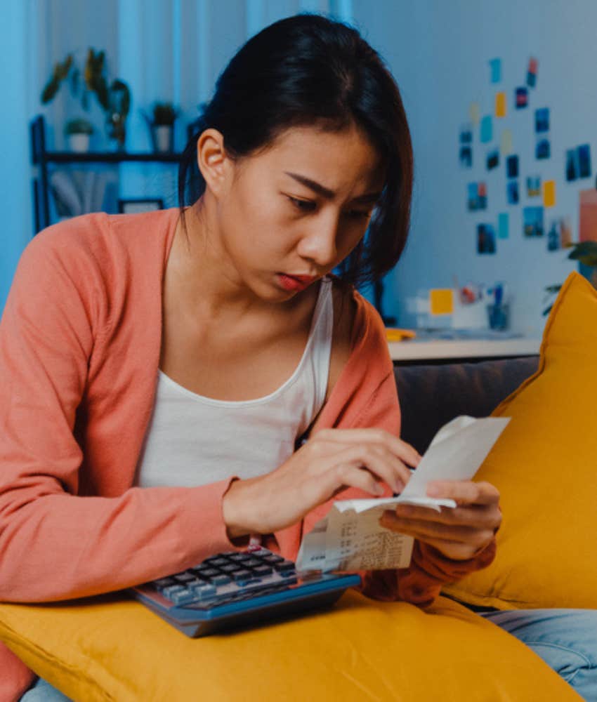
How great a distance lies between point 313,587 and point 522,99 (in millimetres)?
2445

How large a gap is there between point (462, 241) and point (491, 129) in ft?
1.37

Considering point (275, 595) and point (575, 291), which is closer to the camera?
point (275, 595)

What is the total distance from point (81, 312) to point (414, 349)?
1159mm

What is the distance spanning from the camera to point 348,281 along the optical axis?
1.13 m

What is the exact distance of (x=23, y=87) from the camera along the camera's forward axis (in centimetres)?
325

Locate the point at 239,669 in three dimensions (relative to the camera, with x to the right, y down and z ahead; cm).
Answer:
(-4, 23, 65)

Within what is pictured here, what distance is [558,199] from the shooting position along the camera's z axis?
2707 millimetres

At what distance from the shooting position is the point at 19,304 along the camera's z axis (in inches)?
35.4

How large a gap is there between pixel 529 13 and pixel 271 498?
2500 mm

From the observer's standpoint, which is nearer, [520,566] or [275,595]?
[275,595]

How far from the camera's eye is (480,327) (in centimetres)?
294

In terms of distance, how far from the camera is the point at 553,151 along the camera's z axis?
271cm

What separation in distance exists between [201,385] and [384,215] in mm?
287

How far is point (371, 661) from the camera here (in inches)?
27.2

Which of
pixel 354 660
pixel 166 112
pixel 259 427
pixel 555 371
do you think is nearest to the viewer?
pixel 354 660

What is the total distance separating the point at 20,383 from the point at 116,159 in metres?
2.63

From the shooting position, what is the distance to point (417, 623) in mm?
772

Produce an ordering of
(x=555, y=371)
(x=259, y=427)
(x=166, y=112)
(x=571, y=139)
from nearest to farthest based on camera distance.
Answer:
(x=259, y=427) → (x=555, y=371) → (x=571, y=139) → (x=166, y=112)

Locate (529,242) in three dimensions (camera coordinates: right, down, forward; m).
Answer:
(0.73, -0.34, 2.87)

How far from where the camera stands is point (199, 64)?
3566mm

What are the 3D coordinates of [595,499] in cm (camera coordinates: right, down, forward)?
(38, 19, 116)

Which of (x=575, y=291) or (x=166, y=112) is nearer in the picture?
(x=575, y=291)
